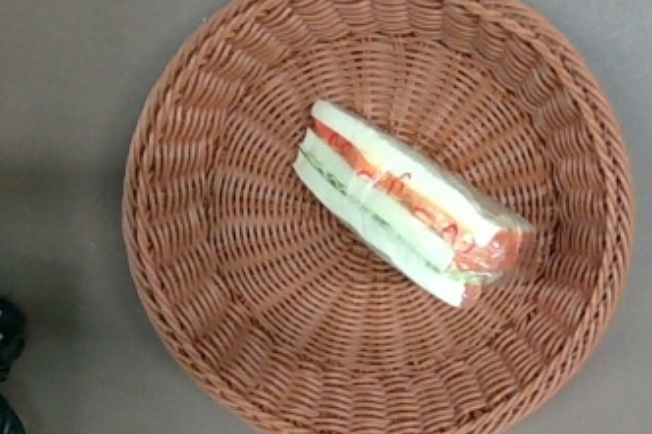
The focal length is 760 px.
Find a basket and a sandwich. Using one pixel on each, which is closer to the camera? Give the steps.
Basket: pixel (173, 203), depth ≈ 45.7 cm
Sandwich: pixel (409, 201), depth ≈ 38.8 cm
Comparison: 38.8 < 45.7
Closer: sandwich
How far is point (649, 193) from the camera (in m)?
0.488
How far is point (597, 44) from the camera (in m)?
0.464
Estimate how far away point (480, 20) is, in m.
0.413
